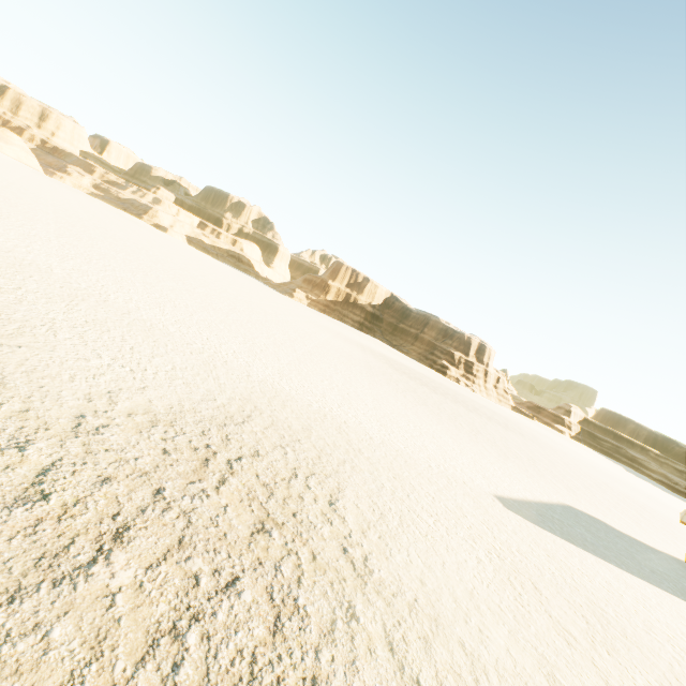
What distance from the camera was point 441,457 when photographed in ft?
35.8

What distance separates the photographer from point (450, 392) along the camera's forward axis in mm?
43438

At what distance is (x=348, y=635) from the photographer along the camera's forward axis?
10.4ft

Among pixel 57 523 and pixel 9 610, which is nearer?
pixel 9 610

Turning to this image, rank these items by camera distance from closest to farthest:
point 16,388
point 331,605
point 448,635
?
point 331,605 < point 448,635 < point 16,388

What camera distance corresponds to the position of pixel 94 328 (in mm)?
7215

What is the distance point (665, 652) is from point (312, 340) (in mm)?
20994

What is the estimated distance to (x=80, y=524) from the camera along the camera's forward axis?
2.94 metres

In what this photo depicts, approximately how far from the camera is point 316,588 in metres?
3.51

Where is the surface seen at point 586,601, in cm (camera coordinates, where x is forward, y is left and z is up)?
(619, -440, -467)

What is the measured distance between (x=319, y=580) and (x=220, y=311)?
15.3 metres

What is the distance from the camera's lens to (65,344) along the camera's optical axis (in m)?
5.91

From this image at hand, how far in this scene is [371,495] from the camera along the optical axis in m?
6.06

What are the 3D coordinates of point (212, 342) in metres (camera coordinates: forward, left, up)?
(10.75, 4.08, 0.02)

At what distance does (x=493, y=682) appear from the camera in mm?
3469

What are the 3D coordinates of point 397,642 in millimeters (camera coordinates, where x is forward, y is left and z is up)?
(3361, -530, -2936)

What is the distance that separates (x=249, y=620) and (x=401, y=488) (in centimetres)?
466

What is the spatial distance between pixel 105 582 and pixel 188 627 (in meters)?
0.71

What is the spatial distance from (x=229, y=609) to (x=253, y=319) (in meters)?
17.9

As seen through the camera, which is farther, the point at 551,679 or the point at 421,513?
the point at 421,513

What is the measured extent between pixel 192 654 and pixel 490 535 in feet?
20.6

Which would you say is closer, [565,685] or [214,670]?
[214,670]

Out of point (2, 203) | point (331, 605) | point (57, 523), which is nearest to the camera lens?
point (57, 523)
